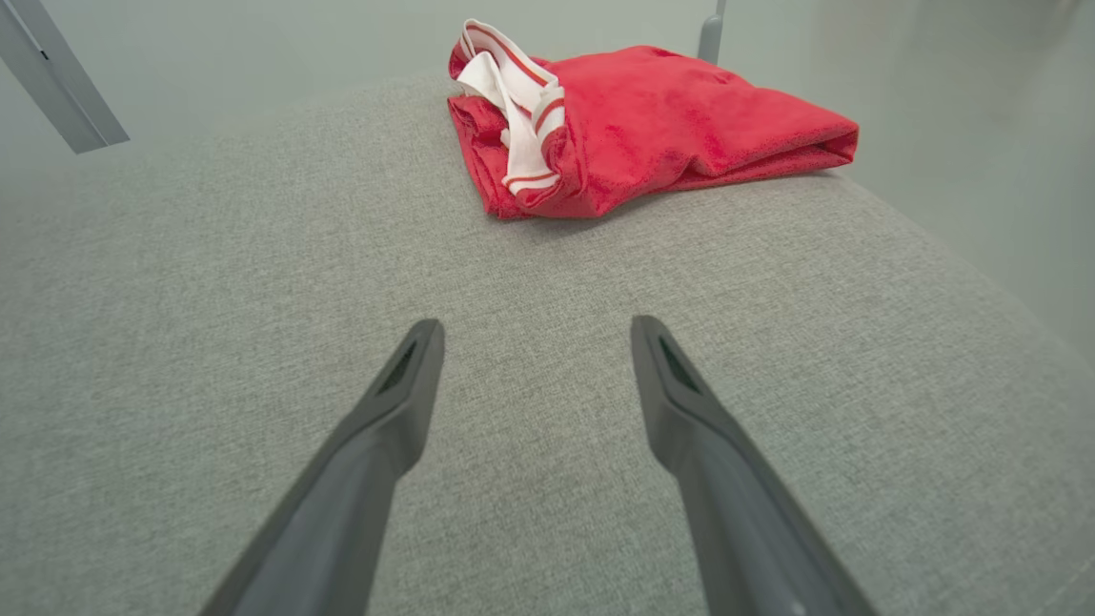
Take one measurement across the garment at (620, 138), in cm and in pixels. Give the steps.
Physical size: about 21.7 cm
Endpoints: (451, 113), (818, 168)
Size in pixels = sqrt((818 - 451)^2 + (168 - 113)^2) = 371 px
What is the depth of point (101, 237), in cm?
24.4
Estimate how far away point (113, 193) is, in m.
0.279
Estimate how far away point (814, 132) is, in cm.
24.4
